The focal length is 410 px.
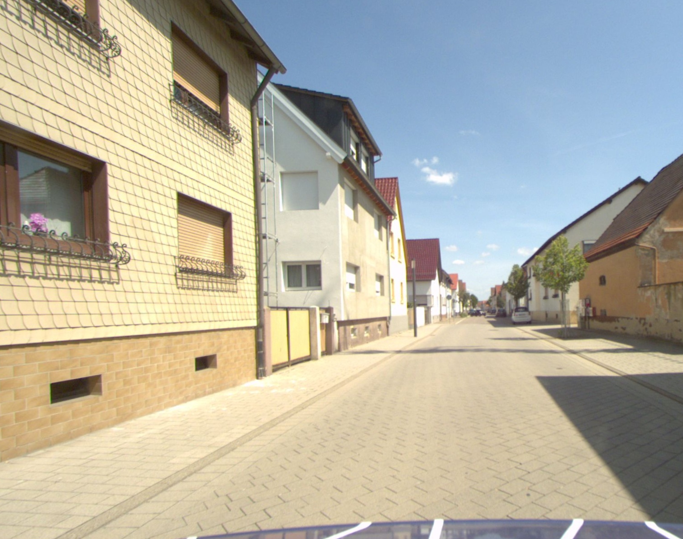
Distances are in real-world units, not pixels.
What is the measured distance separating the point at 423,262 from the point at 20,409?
43.5 m

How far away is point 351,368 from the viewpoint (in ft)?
39.1

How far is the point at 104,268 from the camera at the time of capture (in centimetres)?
618

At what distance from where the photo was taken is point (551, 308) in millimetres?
33524

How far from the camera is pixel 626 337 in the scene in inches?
593

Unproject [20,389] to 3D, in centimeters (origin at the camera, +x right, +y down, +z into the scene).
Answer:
(-333, 134, 528)

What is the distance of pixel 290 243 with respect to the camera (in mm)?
15898

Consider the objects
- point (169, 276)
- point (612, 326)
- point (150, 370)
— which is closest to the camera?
point (150, 370)

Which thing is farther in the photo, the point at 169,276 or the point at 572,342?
the point at 572,342

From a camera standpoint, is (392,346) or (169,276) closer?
(169,276)

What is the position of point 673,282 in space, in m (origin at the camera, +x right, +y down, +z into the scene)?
(13.53, 0.38, 14.28)

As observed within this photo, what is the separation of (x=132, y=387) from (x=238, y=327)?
2.77 m

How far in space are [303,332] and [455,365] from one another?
473cm

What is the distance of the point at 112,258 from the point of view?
643 cm

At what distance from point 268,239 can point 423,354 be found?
667 cm

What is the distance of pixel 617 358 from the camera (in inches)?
397

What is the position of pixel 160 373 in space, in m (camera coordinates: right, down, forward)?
(-2.70, 1.66, 7.15)

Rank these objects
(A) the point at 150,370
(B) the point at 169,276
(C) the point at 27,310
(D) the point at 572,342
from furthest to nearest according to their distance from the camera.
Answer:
(D) the point at 572,342
(B) the point at 169,276
(A) the point at 150,370
(C) the point at 27,310

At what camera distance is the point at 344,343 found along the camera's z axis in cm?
1574

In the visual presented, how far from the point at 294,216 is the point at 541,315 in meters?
32.5

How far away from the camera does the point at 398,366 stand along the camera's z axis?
12.0m

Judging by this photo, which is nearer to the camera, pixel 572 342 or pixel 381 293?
pixel 572 342

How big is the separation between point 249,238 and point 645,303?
48.2 ft
